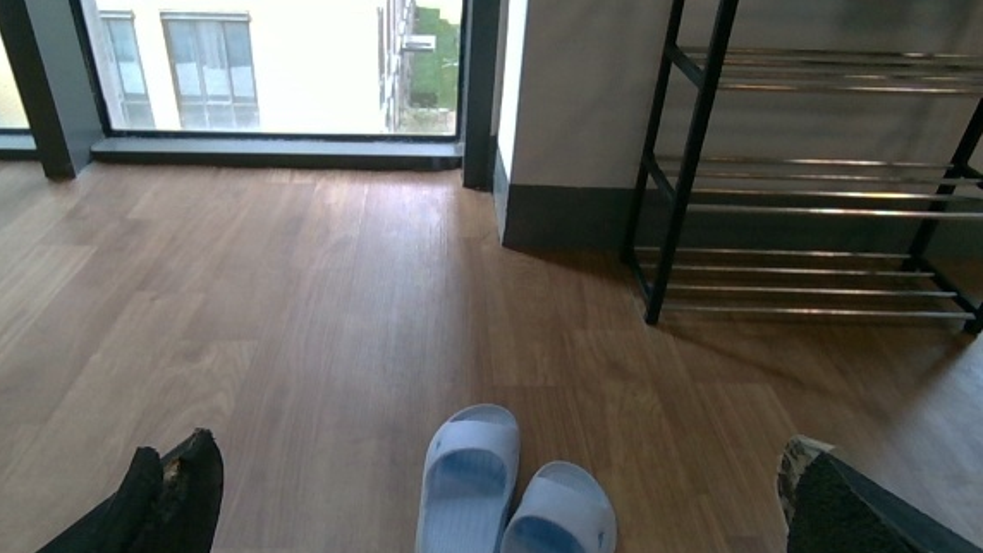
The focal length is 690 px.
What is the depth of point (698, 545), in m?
0.667
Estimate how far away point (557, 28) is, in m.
0.979
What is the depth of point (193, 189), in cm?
143.7
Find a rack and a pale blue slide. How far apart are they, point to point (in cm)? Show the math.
Rack: at (951, 188), depth ≈ 107.9 cm
Pale blue slide: at (470, 480), depth ≈ 70.0 cm
Gap across the image ≈ 86.9 cm
Depth gap = 107.9 − 70.0 = 37.9 cm
Total distance = √(gap across the image² + depth gap²) = √(86.9² + 37.9²) = 94.8 cm
